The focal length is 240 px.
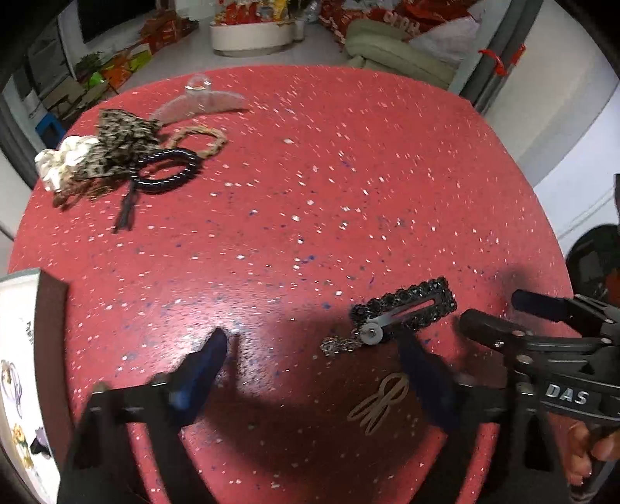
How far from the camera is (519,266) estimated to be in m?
0.178

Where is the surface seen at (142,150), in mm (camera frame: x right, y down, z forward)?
(-156, -105, 159)

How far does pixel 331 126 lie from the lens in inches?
8.34

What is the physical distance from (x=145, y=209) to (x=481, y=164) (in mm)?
372

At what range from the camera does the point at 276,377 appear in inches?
4.85

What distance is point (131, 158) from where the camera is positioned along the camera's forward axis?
0.504 ft

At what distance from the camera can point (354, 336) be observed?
13.6cm

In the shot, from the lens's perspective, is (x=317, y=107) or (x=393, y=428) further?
(x=317, y=107)

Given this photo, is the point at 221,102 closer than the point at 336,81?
Yes

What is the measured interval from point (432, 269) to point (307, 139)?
0.155 metres

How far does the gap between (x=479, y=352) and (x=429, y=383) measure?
0.339 ft

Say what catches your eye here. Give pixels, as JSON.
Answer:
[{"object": "white box", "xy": [16, 349]}]

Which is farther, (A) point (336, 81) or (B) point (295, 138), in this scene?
(A) point (336, 81)

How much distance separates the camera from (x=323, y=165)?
18.7cm

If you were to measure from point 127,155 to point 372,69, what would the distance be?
0.988 meters

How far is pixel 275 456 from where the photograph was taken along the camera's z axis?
104 millimetres

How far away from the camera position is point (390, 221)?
0.173m

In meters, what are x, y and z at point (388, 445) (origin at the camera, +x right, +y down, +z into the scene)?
(0.047, 0.112, 0.112)
